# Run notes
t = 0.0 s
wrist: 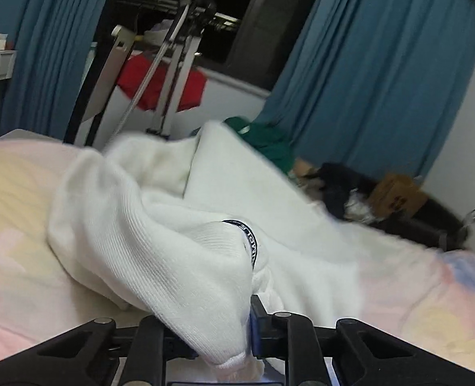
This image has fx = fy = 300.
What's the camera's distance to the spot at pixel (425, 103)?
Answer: 1.78 m
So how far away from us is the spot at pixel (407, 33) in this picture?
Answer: 1.53 m
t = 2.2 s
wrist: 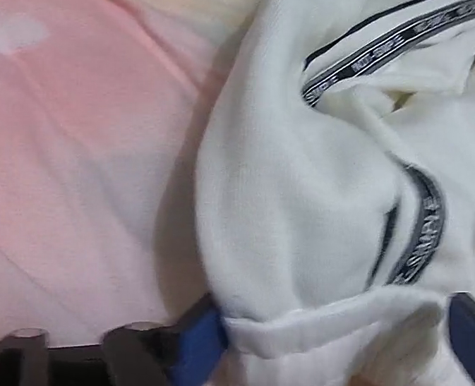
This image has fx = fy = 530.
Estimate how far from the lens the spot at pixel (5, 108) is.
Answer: 0.22 m
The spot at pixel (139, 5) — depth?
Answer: 0.28 m
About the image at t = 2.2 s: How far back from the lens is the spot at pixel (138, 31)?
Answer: 0.28 m
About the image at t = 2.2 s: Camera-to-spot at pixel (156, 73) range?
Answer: 0.27 m
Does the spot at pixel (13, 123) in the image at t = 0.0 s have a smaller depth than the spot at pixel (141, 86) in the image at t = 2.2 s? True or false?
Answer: False
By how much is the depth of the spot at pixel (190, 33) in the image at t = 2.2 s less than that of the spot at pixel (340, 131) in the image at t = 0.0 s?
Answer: 1.53 m
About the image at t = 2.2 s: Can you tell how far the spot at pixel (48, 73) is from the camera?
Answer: 0.24 m
